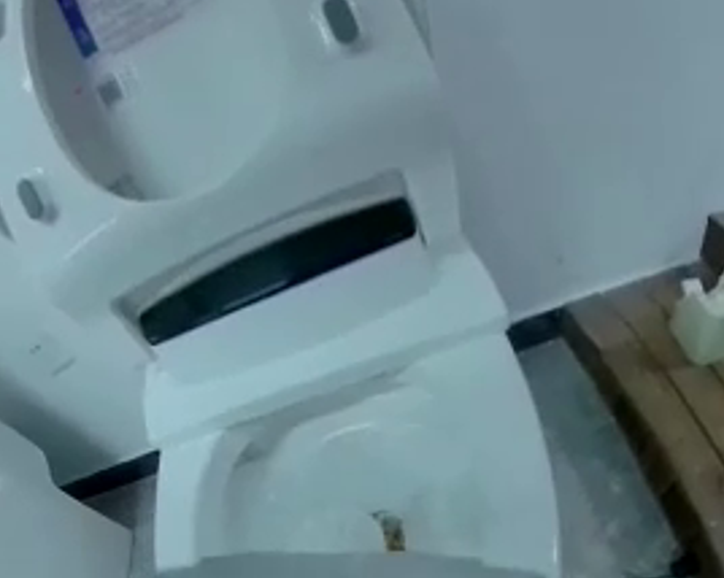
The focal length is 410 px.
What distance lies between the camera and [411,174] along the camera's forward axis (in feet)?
1.167

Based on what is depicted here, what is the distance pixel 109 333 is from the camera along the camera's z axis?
38.2cm

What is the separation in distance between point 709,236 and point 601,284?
25.3 centimetres

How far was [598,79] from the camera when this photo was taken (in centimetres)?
54.9

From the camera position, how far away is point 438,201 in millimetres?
369

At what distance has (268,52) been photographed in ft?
1.004

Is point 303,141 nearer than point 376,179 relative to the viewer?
Yes

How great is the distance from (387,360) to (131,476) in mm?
890

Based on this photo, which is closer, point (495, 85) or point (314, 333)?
point (314, 333)

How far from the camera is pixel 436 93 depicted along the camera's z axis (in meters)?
0.314

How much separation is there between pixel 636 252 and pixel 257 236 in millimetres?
713

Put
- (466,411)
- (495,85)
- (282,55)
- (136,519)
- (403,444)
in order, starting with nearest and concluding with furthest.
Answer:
(282,55) < (466,411) < (403,444) < (495,85) < (136,519)

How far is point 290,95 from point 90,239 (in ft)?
0.672

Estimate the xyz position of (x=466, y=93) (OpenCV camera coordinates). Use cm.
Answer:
(13.6, -26.6, 54.9)

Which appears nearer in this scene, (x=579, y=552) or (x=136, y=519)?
(x=579, y=552)

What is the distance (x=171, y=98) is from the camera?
1.225 ft

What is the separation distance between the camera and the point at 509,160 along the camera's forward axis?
0.611 m

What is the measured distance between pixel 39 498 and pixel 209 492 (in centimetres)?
53.6

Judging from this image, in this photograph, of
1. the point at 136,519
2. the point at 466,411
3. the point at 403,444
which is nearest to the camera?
the point at 466,411

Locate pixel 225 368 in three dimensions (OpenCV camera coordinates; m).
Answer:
(-0.140, 0.077, 0.400)

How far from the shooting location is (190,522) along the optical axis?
327 mm

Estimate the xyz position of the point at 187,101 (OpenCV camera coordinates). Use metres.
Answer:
(-0.159, -0.184, 0.376)

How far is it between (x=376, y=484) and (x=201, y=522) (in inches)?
9.33
